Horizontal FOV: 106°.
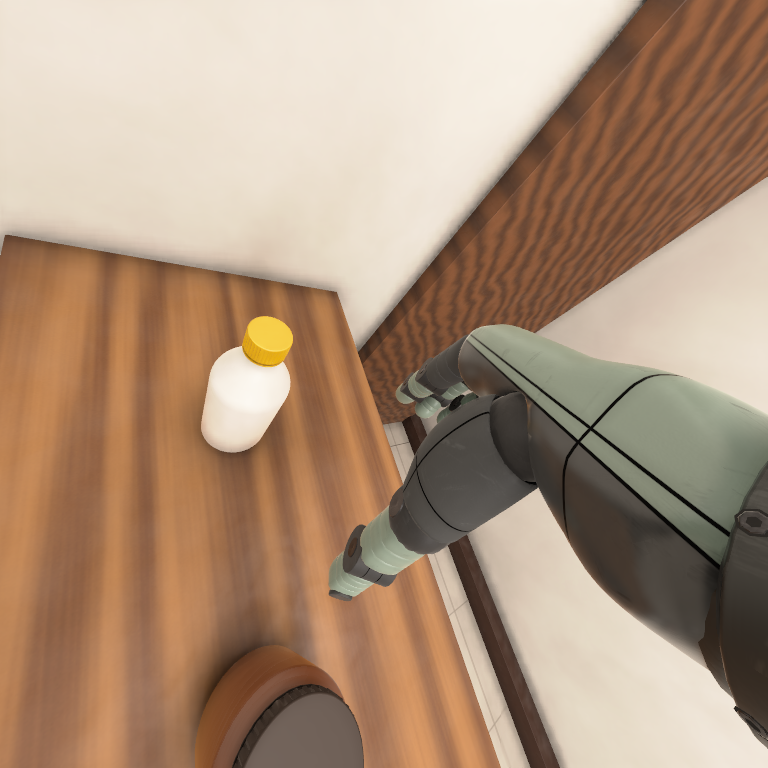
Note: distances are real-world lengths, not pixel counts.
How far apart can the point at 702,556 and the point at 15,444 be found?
405 millimetres

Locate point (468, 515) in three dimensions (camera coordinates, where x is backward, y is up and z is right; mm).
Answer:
(-95, -44, 28)

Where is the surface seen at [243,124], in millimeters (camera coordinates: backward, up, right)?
(-290, 264, -143)

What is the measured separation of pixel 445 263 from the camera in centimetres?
52.8

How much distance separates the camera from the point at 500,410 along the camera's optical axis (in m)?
0.089

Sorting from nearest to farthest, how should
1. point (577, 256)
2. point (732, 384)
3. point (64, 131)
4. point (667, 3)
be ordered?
point (64, 131), point (667, 3), point (577, 256), point (732, 384)

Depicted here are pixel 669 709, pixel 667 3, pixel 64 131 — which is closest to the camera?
pixel 64 131

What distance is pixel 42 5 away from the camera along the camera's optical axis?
0.200 metres

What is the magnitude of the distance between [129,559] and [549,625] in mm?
1355

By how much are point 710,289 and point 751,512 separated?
1.027m

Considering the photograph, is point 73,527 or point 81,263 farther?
point 81,263

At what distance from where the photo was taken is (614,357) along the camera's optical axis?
2.805 feet

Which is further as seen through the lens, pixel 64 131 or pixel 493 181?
pixel 493 181

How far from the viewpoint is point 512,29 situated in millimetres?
293

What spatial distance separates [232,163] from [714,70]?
598mm

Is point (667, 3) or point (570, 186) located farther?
point (570, 186)

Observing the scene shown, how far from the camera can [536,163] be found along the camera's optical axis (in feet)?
1.299

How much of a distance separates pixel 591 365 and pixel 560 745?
171.3cm

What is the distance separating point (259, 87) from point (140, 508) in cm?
40.7

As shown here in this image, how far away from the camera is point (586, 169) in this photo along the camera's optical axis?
0.427 metres

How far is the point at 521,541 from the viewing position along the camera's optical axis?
110.7 cm

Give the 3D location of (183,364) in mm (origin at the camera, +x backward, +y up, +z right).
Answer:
(-337, 23, -237)

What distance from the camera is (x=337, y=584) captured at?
0.467ft
